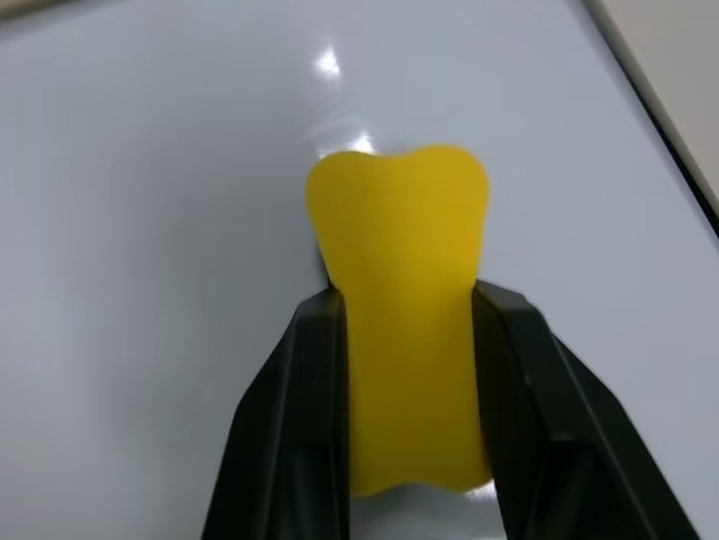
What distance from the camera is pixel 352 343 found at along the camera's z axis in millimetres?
90

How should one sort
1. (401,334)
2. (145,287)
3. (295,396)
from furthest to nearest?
(145,287), (401,334), (295,396)

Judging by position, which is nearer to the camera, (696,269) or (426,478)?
(426,478)

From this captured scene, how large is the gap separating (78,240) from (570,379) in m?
0.115

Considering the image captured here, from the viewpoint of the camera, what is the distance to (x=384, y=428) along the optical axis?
86 millimetres

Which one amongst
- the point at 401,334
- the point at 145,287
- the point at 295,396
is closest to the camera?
the point at 295,396

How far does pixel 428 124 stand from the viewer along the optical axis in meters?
0.131

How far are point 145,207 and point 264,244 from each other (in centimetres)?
3.2

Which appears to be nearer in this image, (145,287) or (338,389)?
(338,389)

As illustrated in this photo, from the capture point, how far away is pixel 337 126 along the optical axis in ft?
0.427

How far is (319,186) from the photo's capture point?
3.74 inches

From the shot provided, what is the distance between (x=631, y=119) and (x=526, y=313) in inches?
3.42

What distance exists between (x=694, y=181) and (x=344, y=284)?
104mm

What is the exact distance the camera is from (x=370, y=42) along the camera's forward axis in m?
0.134

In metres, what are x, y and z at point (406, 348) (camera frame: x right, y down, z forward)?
(0.008, 0.014, 0.090)

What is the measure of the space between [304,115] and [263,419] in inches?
3.49

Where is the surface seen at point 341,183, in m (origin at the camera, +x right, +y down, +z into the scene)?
(-0.003, -0.016, 0.095)

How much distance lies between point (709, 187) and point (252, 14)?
132mm

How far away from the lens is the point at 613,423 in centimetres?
6.5

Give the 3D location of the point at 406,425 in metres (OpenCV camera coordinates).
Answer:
(0.008, 0.027, 0.086)

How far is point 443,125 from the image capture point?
0.131m

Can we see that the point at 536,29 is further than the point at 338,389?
Yes

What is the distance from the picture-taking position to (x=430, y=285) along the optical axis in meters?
0.092
